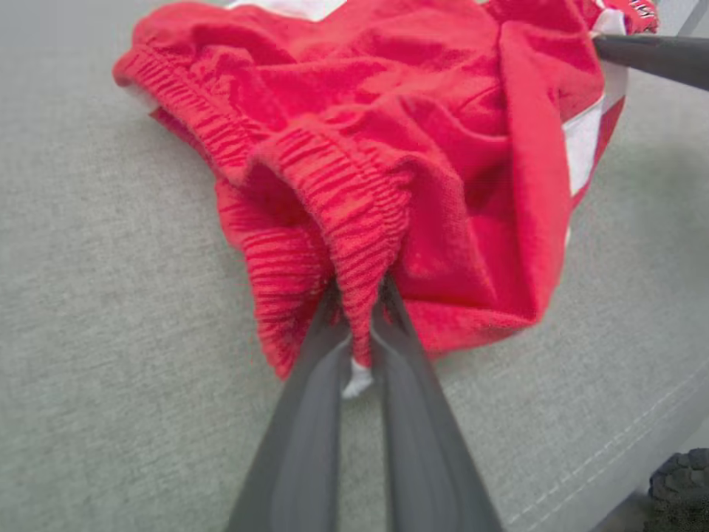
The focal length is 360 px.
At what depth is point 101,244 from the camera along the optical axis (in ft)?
0.476

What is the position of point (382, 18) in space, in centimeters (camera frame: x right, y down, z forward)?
(1.8, -15.3, 21.7)

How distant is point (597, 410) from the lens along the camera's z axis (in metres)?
0.142

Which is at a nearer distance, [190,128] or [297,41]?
[190,128]

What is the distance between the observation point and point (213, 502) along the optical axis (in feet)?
0.359

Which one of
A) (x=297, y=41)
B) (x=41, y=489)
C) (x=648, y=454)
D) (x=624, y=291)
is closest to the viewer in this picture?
(x=41, y=489)

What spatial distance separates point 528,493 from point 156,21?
248 mm

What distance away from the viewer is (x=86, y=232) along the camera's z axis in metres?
0.147

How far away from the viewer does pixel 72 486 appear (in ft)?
0.351

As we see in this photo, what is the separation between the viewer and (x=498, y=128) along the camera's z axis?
0.152m

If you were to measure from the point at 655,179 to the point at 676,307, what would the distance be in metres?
0.098

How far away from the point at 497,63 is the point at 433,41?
37mm

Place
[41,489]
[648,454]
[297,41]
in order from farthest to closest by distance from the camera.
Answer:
[297,41] → [648,454] → [41,489]

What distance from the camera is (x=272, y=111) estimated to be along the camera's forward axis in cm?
16.8

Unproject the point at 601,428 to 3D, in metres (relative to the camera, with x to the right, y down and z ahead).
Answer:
(0.098, 0.065, 0.138)

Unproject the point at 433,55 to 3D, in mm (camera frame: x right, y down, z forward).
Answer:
(42, -111, 185)

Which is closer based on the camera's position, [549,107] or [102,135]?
[549,107]

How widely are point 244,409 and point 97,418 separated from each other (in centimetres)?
4.5

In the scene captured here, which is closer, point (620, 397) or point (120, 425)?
point (120, 425)

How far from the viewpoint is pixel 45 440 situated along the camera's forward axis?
0.111 metres

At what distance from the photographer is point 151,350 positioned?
128 mm

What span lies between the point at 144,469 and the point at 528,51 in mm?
235

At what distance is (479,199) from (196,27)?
0.149 meters
